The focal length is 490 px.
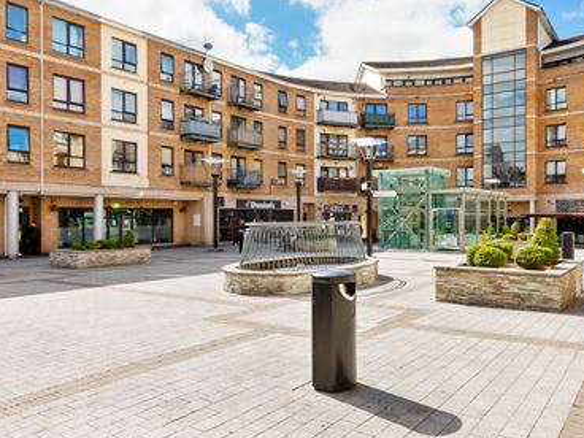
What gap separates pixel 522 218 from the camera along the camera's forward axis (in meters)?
36.6

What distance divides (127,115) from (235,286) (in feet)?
67.7

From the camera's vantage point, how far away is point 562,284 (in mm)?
9362

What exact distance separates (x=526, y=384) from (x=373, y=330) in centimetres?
281

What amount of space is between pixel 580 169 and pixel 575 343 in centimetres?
3332

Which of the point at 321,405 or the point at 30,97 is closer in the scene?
the point at 321,405

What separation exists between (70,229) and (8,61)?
29.5 feet

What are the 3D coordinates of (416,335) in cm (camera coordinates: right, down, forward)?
(191, 179, 747)

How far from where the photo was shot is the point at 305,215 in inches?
1674

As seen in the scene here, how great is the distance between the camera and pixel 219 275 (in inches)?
630

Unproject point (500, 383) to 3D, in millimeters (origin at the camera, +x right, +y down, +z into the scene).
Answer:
(2306, 1816, 5364)

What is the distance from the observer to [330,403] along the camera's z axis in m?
4.81

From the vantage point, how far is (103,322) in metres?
8.68

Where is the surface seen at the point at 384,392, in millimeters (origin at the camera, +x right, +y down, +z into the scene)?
(969, 1813, 5081)

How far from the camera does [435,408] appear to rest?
4.65 meters

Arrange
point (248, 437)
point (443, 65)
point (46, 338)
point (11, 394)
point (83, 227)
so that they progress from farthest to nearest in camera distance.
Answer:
point (443, 65)
point (83, 227)
point (46, 338)
point (11, 394)
point (248, 437)

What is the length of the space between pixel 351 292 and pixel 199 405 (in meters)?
1.93

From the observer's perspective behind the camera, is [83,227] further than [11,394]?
Yes

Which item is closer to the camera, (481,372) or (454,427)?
(454,427)

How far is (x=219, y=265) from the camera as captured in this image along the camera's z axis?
19.6 meters

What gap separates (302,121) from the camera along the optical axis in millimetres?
41841

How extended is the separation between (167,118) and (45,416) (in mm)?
28601

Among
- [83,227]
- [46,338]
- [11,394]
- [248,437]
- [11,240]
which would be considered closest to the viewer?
[248,437]
